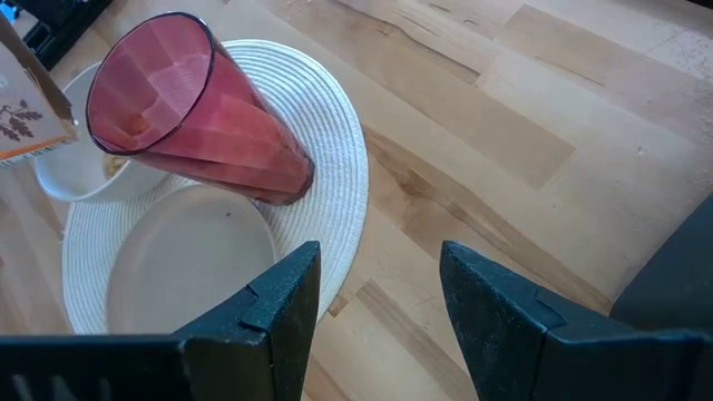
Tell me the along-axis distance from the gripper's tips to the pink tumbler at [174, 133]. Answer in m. Around 0.088 m forward.
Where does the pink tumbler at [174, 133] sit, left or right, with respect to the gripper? Hmm, left.
